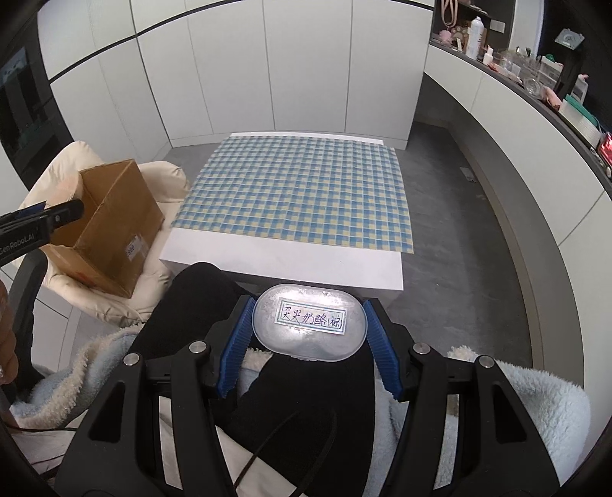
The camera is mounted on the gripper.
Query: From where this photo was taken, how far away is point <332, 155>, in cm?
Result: 67.7 cm
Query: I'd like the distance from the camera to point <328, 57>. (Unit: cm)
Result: 102.1 cm
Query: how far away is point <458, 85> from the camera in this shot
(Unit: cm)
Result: 66.5 cm
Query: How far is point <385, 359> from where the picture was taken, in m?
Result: 0.077 m
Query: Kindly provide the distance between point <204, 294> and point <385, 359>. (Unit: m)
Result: 0.337 m
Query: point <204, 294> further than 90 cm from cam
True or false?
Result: false
